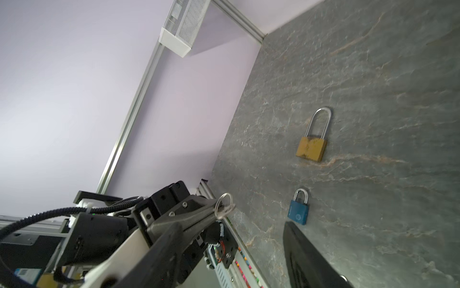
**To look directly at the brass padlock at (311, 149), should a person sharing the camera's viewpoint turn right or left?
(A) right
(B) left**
A

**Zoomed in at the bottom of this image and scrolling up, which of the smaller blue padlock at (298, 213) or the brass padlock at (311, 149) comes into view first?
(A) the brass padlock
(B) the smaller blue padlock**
B

